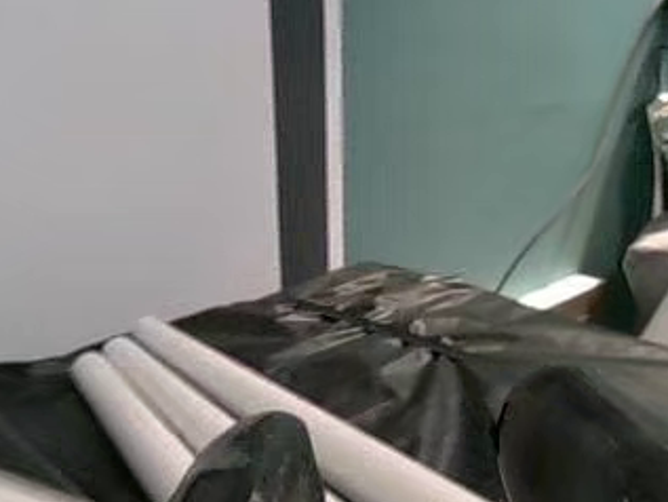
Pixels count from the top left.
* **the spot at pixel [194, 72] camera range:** 26 inches
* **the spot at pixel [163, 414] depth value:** 18 inches
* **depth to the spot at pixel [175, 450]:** 17 inches
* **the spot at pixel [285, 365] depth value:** 22 inches
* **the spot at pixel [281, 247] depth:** 30 inches
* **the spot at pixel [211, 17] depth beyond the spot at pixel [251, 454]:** 23 inches
